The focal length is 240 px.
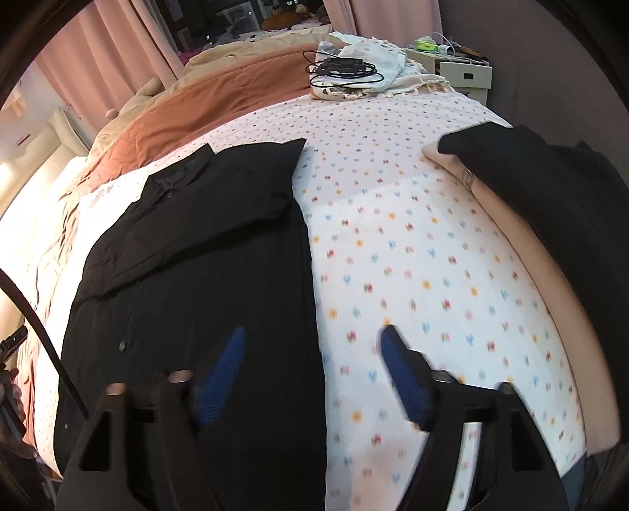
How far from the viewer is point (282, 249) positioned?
0.884 feet

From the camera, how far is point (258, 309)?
22.6 cm

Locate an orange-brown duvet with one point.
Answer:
(220, 94)

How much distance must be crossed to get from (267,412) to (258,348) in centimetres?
5.9

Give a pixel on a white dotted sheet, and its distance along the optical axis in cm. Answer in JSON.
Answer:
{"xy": [413, 236], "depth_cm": 25.3}

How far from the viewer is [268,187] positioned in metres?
0.315

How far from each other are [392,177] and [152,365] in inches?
15.12

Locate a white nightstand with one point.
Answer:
(464, 75)

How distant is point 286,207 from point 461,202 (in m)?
0.226

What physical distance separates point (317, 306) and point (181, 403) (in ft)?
0.594

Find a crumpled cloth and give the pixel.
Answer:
[388,64]

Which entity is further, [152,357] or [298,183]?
[298,183]

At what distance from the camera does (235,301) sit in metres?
0.234

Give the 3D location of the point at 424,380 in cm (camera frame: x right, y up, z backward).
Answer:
(3.9, -4.1, -7.0)

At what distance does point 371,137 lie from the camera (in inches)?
15.30

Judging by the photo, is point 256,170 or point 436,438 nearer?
point 436,438

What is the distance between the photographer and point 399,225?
266 mm

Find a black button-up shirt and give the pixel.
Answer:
(205, 236)

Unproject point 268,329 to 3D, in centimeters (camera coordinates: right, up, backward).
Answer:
(-4.0, -6.2, -21.4)

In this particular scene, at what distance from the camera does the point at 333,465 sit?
0.482 feet

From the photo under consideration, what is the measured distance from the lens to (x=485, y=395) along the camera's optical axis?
0.061 m
